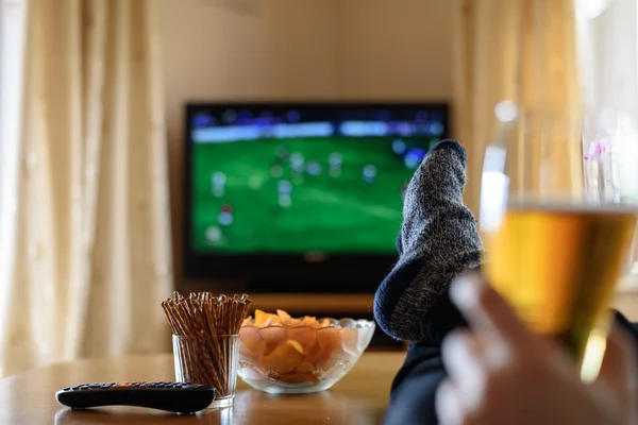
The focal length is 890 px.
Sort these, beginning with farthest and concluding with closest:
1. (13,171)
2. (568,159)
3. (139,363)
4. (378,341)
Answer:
1. (378,341)
2. (13,171)
3. (139,363)
4. (568,159)

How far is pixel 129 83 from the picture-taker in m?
3.27

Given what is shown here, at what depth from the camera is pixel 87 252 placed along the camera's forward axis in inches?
121

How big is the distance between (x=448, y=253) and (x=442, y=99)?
2.89 m

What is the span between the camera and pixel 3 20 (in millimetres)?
2926

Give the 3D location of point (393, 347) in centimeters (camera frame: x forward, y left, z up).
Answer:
(331, -28, -51)

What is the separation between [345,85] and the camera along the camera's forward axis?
398 centimetres

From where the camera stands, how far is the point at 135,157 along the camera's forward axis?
3291 millimetres

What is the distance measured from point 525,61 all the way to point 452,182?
2.25 metres

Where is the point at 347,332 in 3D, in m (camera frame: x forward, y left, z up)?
(1.03, -0.03, -0.14)

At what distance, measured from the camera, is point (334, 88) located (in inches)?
157

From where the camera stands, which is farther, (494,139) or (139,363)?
(139,363)

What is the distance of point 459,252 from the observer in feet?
2.85

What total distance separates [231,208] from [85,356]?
78cm

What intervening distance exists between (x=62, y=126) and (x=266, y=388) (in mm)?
2142

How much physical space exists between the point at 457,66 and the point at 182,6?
1.16m

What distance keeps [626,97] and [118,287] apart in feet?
6.17

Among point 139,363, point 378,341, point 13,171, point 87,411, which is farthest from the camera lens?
point 378,341

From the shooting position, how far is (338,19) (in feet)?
13.3

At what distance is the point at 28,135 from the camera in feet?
9.29

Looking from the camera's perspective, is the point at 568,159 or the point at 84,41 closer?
the point at 568,159

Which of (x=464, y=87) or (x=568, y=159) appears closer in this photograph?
(x=568, y=159)

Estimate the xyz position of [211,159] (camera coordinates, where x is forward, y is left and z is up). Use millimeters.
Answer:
(3434, 419, 204)
